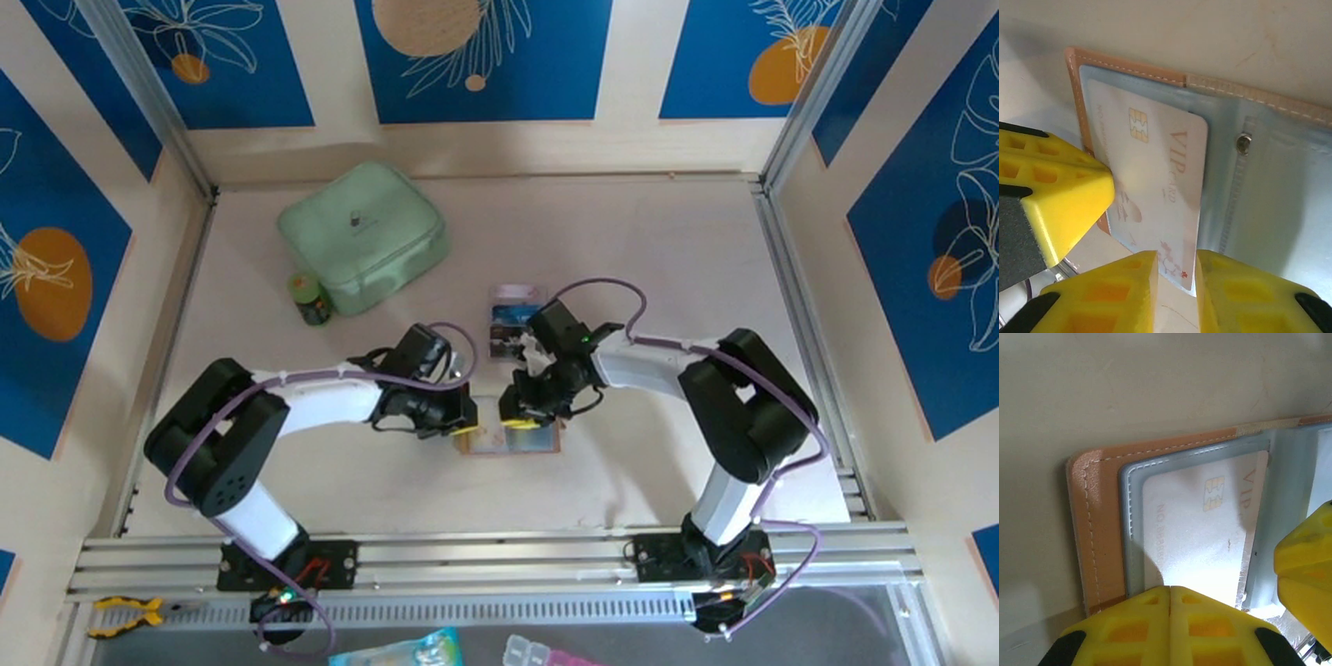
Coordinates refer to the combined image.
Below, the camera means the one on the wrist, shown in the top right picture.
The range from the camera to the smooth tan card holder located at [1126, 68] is 3.7 inches.
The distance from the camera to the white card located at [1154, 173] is 4.1 inches.
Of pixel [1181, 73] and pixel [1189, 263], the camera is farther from pixel [1189, 263].
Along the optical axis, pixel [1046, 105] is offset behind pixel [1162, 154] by 2.2 inches.
